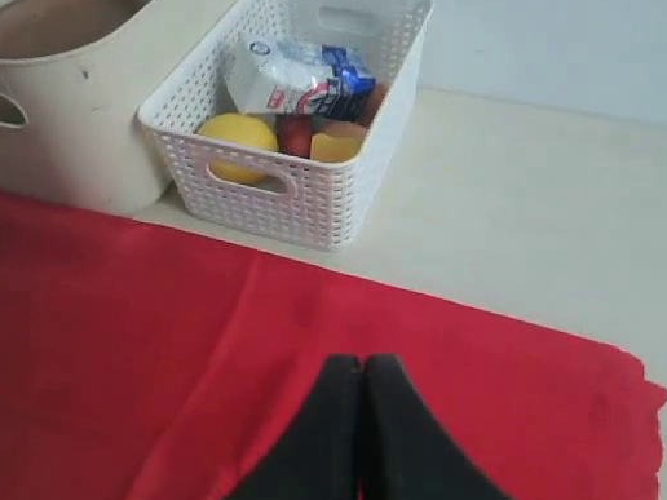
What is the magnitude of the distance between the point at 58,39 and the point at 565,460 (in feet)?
1.460

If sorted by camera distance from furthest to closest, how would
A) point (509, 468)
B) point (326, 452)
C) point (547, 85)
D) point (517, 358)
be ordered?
1. point (547, 85)
2. point (517, 358)
3. point (509, 468)
4. point (326, 452)

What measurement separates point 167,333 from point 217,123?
0.153 m

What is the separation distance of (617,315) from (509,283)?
67 mm

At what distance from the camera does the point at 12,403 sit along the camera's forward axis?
0.369 m

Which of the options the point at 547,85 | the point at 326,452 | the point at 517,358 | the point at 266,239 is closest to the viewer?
the point at 326,452

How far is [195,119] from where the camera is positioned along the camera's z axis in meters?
0.465

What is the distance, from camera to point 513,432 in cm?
34.5

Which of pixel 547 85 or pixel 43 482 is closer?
pixel 43 482

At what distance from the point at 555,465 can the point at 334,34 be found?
0.382m

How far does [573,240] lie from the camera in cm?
43.6

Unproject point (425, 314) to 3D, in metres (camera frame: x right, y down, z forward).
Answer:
(0.057, 0.040, 0.394)

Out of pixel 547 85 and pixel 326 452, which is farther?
pixel 547 85

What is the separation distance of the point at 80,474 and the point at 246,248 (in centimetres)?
16.5

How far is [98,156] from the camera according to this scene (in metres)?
0.412

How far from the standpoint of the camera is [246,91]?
17.65 inches

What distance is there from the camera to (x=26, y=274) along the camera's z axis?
0.427m

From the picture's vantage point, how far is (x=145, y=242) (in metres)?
0.441

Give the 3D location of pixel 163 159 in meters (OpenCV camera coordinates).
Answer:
(-0.119, -0.064, 0.452)

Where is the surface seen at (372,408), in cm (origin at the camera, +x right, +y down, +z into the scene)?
(0.6, 2.4, 9.6)

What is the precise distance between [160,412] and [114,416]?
2.5 centimetres

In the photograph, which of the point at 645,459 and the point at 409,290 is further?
the point at 409,290

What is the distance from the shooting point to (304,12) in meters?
0.539
